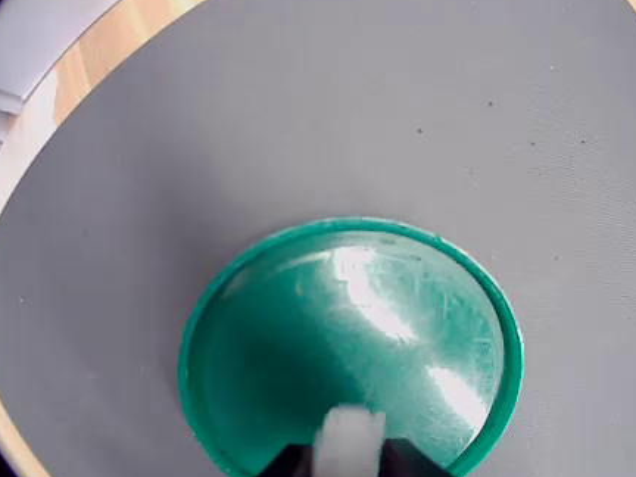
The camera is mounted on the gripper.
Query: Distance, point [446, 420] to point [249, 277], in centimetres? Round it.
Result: That's roughly 6 cm.
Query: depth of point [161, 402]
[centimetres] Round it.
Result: Roughly 10 cm from the viewpoint.
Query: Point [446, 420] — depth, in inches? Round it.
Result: Somewhere near 4 in.
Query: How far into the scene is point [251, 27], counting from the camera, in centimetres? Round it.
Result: Somewhere near 10 cm.
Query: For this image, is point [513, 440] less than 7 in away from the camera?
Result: Yes
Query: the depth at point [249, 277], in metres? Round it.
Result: That's 0.09 m.
